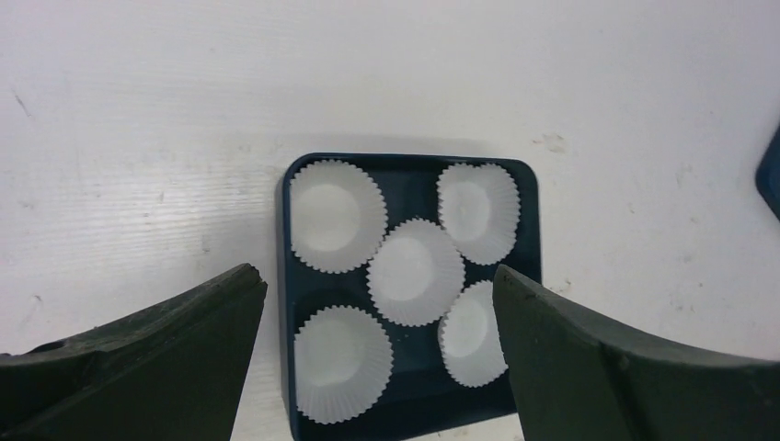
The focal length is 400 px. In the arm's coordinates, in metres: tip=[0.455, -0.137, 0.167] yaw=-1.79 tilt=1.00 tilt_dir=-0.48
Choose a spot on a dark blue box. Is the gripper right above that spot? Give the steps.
Dark blue box: pixel (426, 404)
Going straight down, the gripper lands at: (306, 259)
Gap right in the image: about 0.095 m
Gap up in the image: about -0.114 m
Image right, in the arm's axes = (cos(yaw), sin(yaw)) = (cos(-1.79), sin(-1.79)) = (-0.217, -0.976)
Image up, in the arm's axes = (-sin(yaw), cos(yaw)) = (0.976, -0.217)
Move = gap right * image right + gap up * image up = 0.095 * (-0.217, -0.976) + (-0.114) * (0.976, -0.217) = (-0.132, -0.068) m
New position = tip + move = (0.455, -0.137) + (-0.132, -0.068) = (0.323, -0.205) m
Distance to move = sqrt((-0.132)^2 + (-0.068)^2) = 0.148 m
Lined up (within 0.02 m)? 0.148 >= 0.02, so no
